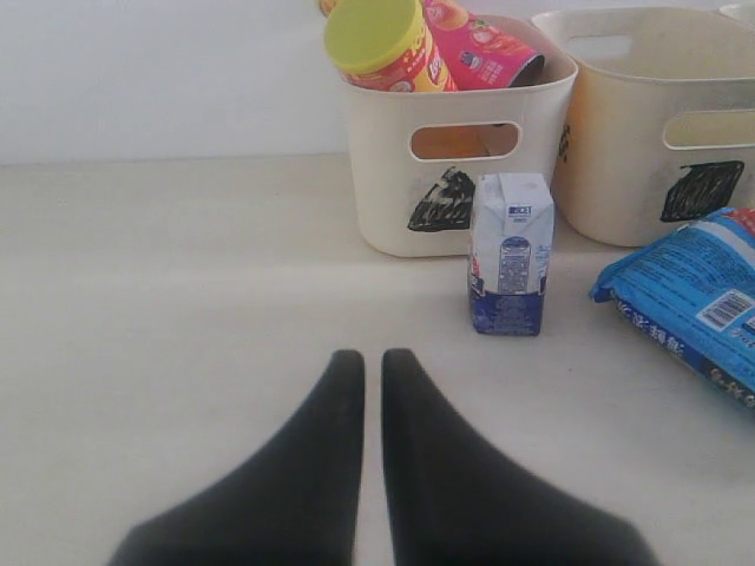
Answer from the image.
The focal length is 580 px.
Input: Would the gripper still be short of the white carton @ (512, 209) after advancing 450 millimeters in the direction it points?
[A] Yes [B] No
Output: B
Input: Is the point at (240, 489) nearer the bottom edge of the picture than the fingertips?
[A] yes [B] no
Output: A
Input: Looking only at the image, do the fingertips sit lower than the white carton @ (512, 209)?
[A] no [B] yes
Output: B
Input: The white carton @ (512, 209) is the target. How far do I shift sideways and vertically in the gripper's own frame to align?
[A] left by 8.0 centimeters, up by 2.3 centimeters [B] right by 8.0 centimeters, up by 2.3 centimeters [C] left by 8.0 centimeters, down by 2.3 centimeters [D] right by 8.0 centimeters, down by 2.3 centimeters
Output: D
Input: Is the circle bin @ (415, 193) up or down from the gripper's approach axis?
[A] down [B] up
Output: A
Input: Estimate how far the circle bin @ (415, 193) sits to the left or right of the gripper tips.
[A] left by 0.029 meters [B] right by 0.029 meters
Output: B
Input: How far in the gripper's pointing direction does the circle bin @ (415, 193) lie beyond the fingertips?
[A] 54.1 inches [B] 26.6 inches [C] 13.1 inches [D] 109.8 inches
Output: C
